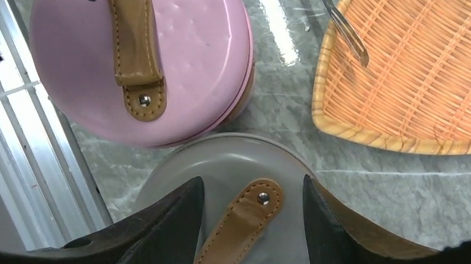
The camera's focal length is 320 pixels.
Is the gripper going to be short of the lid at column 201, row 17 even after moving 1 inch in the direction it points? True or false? true
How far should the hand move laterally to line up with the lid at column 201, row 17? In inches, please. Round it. left: 1
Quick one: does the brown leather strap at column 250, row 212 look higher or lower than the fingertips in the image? lower
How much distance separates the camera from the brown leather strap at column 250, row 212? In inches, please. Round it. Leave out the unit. 6
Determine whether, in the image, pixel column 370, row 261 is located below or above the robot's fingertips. below
